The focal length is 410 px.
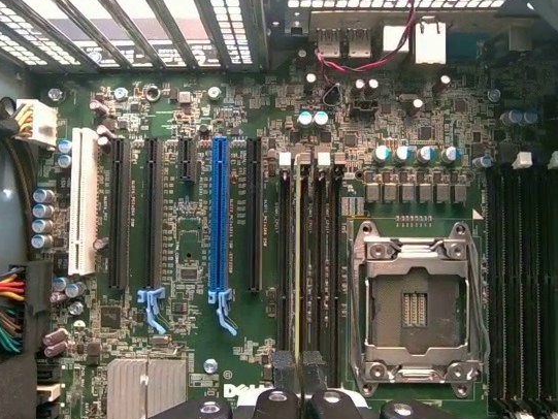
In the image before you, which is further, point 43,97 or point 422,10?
point 43,97

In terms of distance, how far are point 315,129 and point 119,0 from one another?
12.5 centimetres

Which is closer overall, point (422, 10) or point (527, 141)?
point (422, 10)

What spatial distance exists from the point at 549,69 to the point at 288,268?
0.661 feet

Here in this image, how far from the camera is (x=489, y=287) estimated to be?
24.1 cm

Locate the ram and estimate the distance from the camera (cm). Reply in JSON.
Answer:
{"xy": [296, 264], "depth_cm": 24.0}

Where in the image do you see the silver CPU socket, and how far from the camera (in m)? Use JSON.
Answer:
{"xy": [418, 307], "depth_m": 0.241}

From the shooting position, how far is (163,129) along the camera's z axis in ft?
0.82

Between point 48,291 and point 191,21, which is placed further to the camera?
point 48,291

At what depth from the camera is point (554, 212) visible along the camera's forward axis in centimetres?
24.2

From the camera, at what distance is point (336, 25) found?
0.23 meters

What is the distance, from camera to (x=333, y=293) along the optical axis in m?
0.24

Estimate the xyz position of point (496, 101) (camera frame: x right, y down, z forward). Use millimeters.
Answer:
(133, -66, 247)

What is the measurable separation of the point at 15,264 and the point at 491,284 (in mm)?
284

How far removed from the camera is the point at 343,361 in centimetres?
24.1

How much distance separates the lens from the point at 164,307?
0.25 meters

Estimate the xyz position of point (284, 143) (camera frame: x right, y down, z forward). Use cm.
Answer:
(0.3, -4.0, 24.8)

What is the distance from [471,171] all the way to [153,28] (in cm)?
19.7

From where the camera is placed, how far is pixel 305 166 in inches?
9.20
